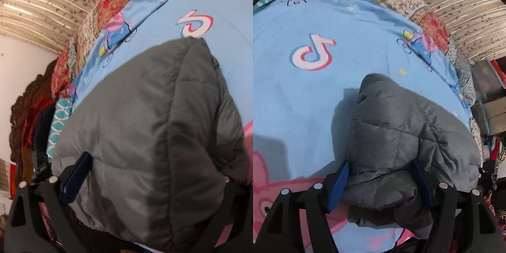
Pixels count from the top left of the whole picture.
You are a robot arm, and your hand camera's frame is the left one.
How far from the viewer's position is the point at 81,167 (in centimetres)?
8.9

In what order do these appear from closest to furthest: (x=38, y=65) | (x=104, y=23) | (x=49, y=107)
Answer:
1. (x=104, y=23)
2. (x=49, y=107)
3. (x=38, y=65)

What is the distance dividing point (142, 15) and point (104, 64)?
0.277 metres

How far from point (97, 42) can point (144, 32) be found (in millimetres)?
307

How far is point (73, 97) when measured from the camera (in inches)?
33.36

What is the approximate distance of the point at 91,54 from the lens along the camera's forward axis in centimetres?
54.0

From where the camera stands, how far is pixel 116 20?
0.385m

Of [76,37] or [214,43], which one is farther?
[76,37]

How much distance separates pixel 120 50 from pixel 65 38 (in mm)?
1278

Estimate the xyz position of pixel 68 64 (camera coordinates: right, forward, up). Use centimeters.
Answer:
(-44.5, 77.2, 45.6)

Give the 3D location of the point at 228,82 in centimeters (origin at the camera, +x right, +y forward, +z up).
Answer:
(10.5, 9.0, 4.6)

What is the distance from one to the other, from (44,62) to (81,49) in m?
0.945

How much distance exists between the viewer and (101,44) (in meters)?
0.493

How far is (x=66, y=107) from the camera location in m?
0.869

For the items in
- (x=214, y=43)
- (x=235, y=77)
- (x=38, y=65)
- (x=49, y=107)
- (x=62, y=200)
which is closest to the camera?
(x=62, y=200)

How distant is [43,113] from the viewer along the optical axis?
0.819 metres

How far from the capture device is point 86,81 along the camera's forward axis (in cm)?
66.5

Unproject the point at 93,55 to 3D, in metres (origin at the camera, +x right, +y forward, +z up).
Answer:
(-0.180, 0.545, 0.356)

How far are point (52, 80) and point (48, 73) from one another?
410mm

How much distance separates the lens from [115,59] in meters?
0.416

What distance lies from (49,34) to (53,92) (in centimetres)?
87.4

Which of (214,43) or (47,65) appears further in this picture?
(47,65)

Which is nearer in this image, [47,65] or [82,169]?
[82,169]
